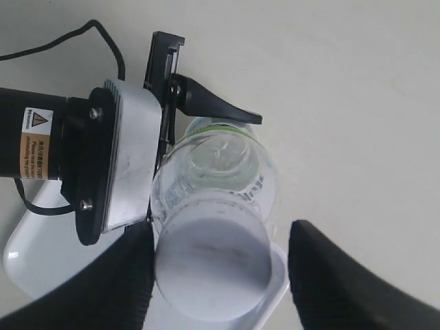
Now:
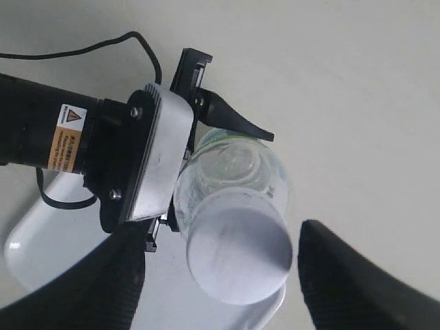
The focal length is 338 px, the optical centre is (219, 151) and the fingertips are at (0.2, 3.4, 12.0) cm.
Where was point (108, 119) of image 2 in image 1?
[73, 121]
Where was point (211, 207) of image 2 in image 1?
[179, 219]
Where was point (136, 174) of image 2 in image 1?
[105, 181]
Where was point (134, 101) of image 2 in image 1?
[93, 100]
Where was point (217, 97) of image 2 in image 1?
[194, 83]
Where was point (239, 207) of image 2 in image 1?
[211, 218]
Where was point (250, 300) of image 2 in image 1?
[230, 317]
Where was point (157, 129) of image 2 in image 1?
[121, 130]
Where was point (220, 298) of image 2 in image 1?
[197, 317]
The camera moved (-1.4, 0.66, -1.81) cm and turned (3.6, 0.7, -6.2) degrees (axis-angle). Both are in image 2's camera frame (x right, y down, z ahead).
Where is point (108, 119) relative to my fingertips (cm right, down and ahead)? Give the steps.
Same point in image 1: (73, 121)
Lens distortion: small
With the camera's turn undone = (73, 121) rotated by (-3.6, -0.7, 6.2) degrees = (72, 126)
Parallax in x = 72 − 108 = -36 px
Pixels from centre = 72 − 219 = -147 px
Depth = (focal length × move right − pixels from centre × move ahead) / parallax = (338 × (-1.4) − (-147) × (-1.81)) / (-36) = (-473.2 − 266.07) / (-36) = -739.27 / (-36) = 20.5 cm
Right of the camera = (x − centre x) × depth / focal length = (108 − 219) × 20.5 / 338 = -6.7 cm
Down from the camera = (y − centre y) × depth / focal length = (119 − 151) × 20.5 / 338 = -1.9 cm
From the fingertips = (right, down, depth) − fingertips = (-6.7, -1.9, 20.5) − (0.2, 3.4, 12.0) = (-6.9, -5.3, 8.5) cm
Between the fingers? no
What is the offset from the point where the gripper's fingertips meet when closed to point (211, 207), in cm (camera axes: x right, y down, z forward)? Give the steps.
Same point in image 1: (179, 219)
Lens distortion: small
With the camera's turn undone = (179, 219) rotated by (-3.6, -0.7, 6.2) degrees = (166, 236)
Parallax in x = 166 − 211 = -45 px
Pixels from centre = 166 − 219 = -53 px
Depth = (focal length × move right − pixels from centre × move ahead) / parallax = (338 × (-1.4) − (-53) × (-1.81)) / (-45) = (-473.2 − 95.93) / (-45) = -569.13 / (-45) = 12.6 cm
Right of the camera = (x − centre x) × depth / focal length = (211 − 219) × 12.6 / 338 = -0.3 cm
Down from the camera = (y − centre y) × depth / focal length = (207 − 151) × 12.6 / 338 = 2.1 cm
From the fingertips = (right, down, depth) − fingertips = (-0.3, 2.1, 12.6) − (0.2, 3.4, 12.0) = (-0.5, -1.3, 0.6) cm
Between the fingers? maybe
